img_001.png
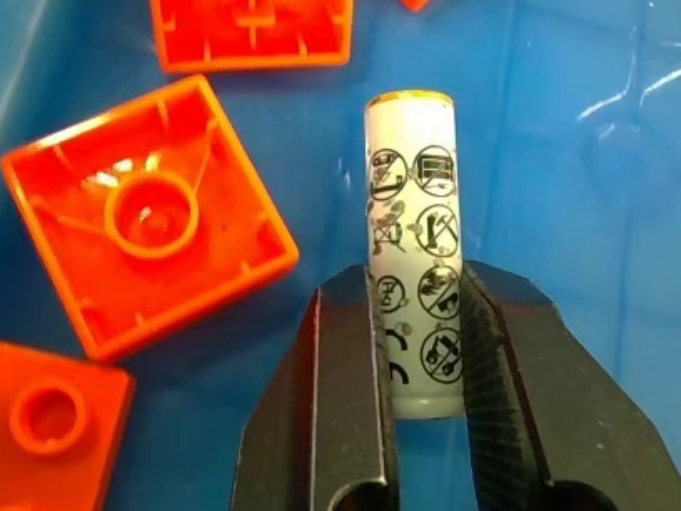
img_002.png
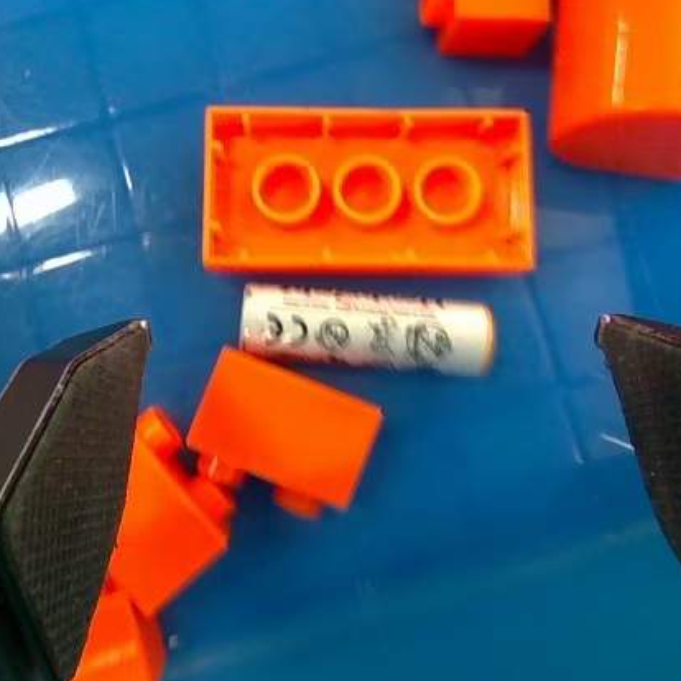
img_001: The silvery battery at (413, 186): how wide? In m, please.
0.014

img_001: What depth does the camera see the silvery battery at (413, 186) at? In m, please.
0.102

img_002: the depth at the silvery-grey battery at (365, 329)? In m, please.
0.121

